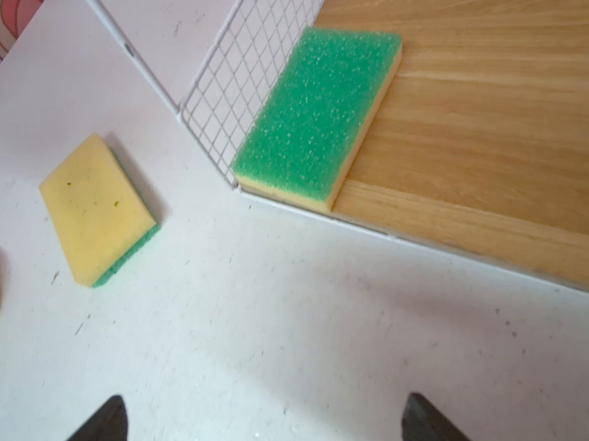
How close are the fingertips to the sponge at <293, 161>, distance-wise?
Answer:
about 14 centimeters
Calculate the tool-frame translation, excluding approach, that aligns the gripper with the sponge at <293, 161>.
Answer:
2 centimeters to the right, 3 centimeters up
